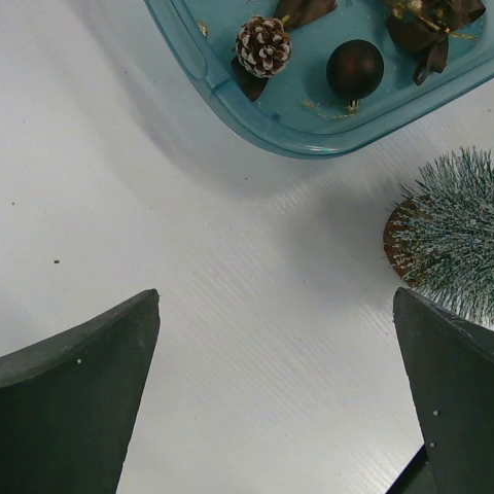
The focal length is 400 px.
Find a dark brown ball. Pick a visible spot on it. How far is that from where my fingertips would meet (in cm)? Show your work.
Where the fingertips would meet: at (275, 298), depth: about 14.9 cm
Dark brown ball: at (355, 66), depth: about 32.1 cm
Ahead = object depth - fingertip depth = 32.1 - 14.9 = 17.2 cm
Right of the fingertips: about 6.2 cm
Down from the fingertips: about -16.5 cm
Distance = sqrt(ahead^2 + right^2 + down^2) = sqrt(17.2^2 + 6.2^2 + (-16.5)^2) = 24.6 cm
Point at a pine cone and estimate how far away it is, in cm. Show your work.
Location: (261, 48)
Edges: (239, 34), (288, 58)
Apparent size = sqrt((288 - 239)^2 + (58 - 34)^2) = 55 px
True size: about 4.1 cm
Distance = focal length * true size / apparent size = 400 * 4.1 / 55 = 29.8 cm
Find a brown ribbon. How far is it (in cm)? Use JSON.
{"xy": [415, 36], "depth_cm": 35.9}
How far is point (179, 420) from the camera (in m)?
0.308
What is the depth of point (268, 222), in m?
0.337
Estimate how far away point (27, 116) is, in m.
0.292
